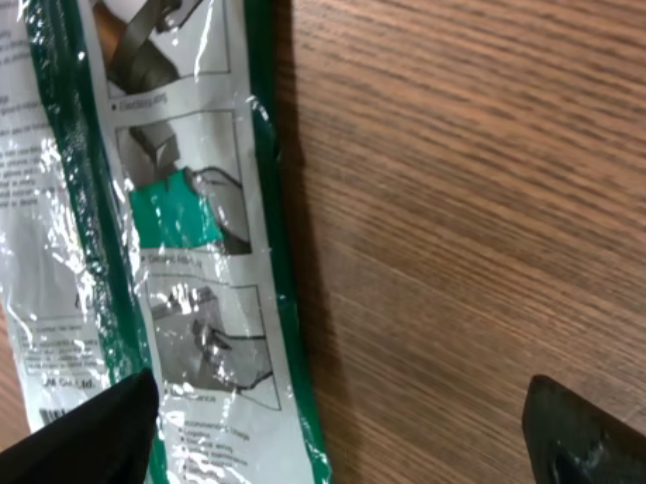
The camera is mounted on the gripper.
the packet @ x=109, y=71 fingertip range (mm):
113
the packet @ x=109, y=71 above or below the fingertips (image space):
above
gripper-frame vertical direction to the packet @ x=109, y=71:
up
